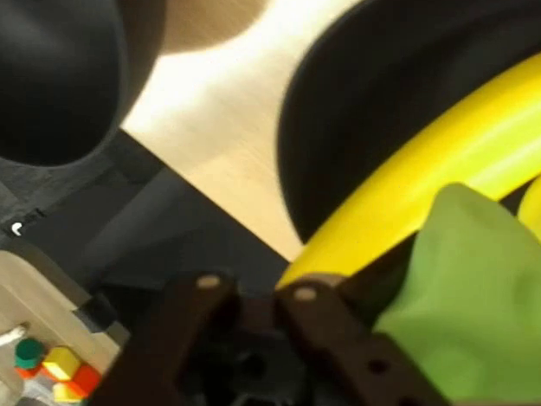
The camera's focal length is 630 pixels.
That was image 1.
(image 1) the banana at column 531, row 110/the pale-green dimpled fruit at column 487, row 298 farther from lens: banana
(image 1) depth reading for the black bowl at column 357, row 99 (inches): 9.7
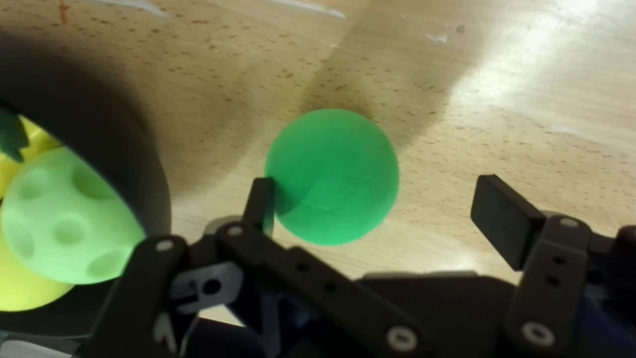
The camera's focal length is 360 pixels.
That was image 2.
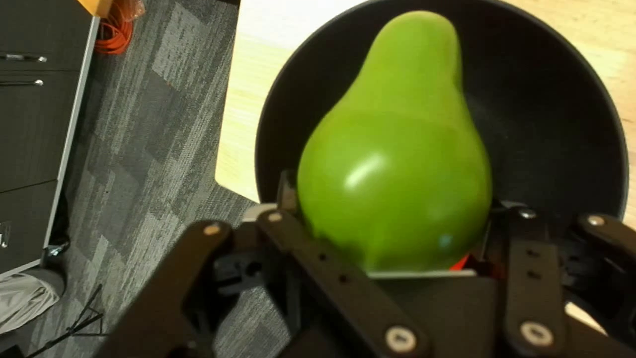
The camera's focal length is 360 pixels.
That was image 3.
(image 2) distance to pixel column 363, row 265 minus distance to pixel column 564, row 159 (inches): 3.0
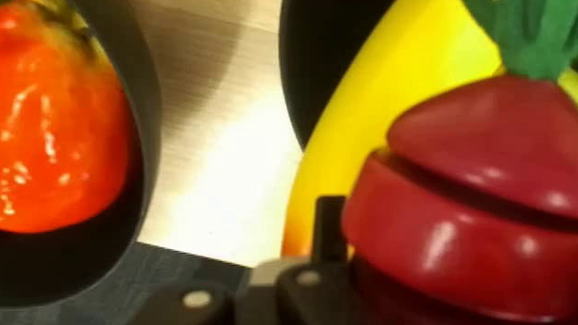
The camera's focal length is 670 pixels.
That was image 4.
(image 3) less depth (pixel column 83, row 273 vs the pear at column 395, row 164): pear at column 395, row 164
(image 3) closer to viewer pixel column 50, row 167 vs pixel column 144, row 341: pixel column 144, row 341
